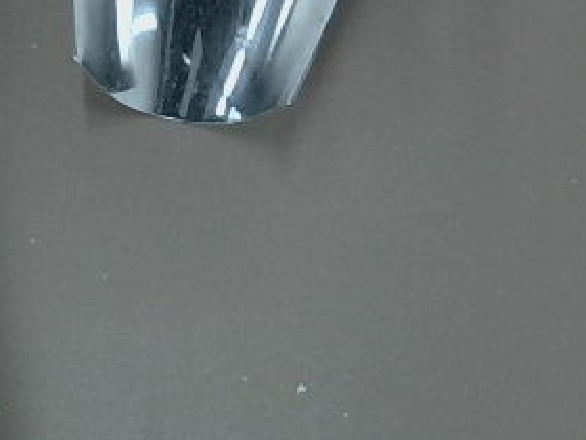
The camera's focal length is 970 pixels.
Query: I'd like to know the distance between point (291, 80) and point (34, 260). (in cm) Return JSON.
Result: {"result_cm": 10.0}
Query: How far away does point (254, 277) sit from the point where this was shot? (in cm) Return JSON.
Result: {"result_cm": 31.3}
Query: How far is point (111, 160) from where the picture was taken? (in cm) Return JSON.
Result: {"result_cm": 30.4}
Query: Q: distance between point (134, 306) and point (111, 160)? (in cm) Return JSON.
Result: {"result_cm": 4.8}
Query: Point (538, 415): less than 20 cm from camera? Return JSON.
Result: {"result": false}
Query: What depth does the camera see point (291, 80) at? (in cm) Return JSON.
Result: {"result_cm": 29.1}
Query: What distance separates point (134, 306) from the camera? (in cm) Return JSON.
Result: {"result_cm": 31.0}
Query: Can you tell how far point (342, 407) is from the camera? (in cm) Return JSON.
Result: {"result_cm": 32.0}
